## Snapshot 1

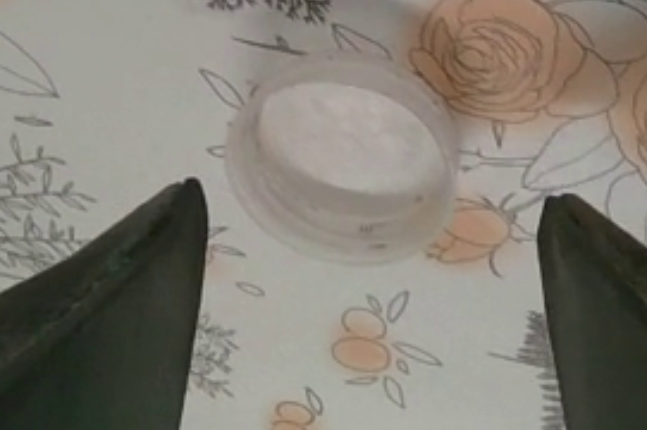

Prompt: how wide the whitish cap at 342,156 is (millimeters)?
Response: 46 millimeters

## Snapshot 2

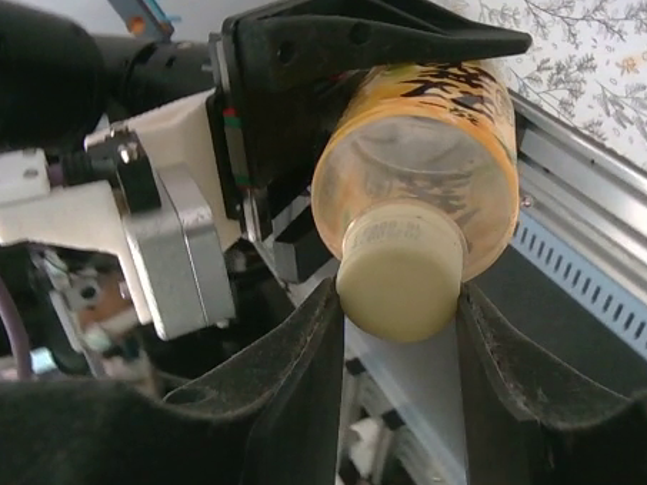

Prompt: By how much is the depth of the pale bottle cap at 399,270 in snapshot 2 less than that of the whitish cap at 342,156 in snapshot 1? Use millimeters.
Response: 39 millimeters

